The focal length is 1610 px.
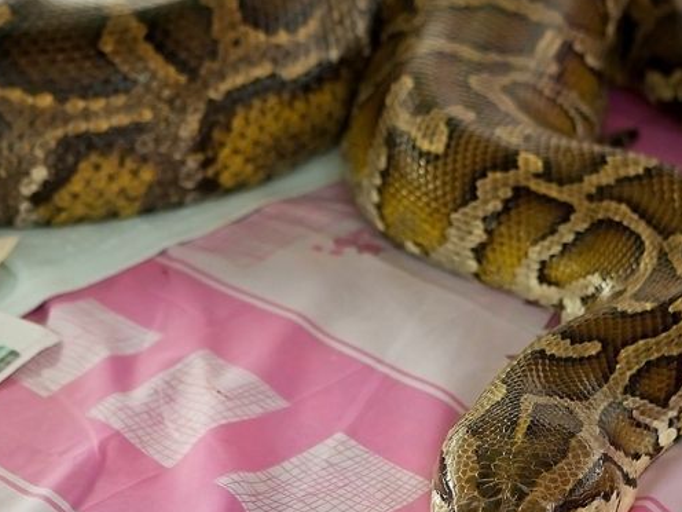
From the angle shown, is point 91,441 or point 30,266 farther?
point 30,266

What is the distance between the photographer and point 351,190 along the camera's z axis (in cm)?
334

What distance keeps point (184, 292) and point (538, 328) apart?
662mm

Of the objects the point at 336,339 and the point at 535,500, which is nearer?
the point at 535,500

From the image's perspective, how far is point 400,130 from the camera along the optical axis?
313cm

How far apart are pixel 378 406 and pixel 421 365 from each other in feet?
0.44

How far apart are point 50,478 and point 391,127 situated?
3.34 feet

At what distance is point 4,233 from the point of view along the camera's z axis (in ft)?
10.5

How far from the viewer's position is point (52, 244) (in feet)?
10.4

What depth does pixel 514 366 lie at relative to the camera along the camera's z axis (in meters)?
2.60

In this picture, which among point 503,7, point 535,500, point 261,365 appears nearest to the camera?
point 535,500

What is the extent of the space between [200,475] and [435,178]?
2.60 ft

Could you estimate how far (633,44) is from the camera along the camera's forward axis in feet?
12.0

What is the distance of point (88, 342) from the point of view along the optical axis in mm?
2914

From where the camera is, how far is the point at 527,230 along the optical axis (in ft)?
9.66

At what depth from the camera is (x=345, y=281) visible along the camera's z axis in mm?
3077

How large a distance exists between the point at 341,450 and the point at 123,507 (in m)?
0.37

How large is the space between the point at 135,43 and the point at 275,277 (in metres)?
0.53

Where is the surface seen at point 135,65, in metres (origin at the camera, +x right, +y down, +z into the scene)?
(-0.40, -0.37, 3.09)

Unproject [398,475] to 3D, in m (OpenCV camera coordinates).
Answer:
(0.09, 0.35, 2.58)

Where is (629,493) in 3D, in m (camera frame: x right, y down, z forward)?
(0.43, 0.35, 2.46)

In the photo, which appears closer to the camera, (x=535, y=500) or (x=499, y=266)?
(x=535, y=500)

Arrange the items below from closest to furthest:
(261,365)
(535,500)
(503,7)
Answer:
(535,500)
(261,365)
(503,7)
